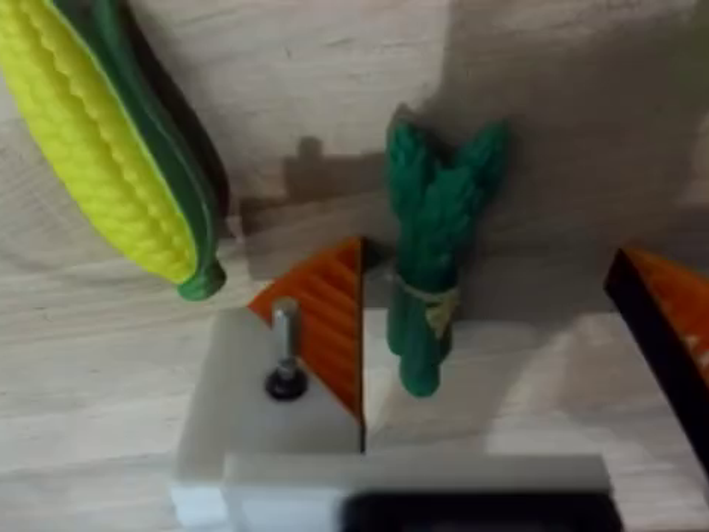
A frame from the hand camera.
Compute the depth of the green husk at 172,133 in camera coordinates. In metres, please. Round it.
0.15 m
i need the depth for pixel 526,55
In metres, please. Round it.
0.15 m
So how far is the green husk at 172,133 from pixel 501,96 in metres? Round it.
0.09 m
camera to pixel 501,96 distance pls
In metres, please. Round it.
0.16 m
What's the range from the camera to pixel 418,389 in metres? Round it.
0.21 m
dist pixel 418,389 to pixel 28,104 in metres? Round it.
0.16 m
what is distance of pixel 539,21 to the camera
In metres, please. Round it.
0.15 m
Depth of pixel 28,104 from the viewer in metres? Round it.
0.14 m
